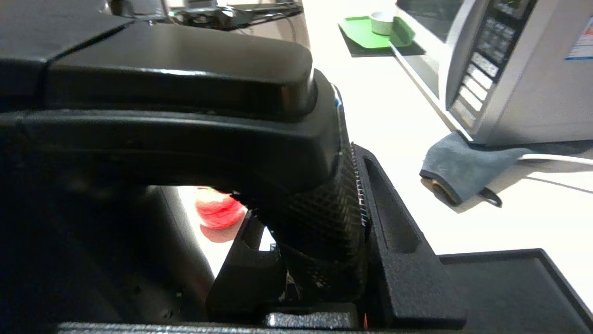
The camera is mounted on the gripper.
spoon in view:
NO
depth margin pixel (367, 112) over the microwave near (509, 65) (cm):
23.4
direct distance pixel (551, 189)–pixel (572, 112) (cm):
13.1
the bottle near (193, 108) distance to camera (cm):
No bottle in this image
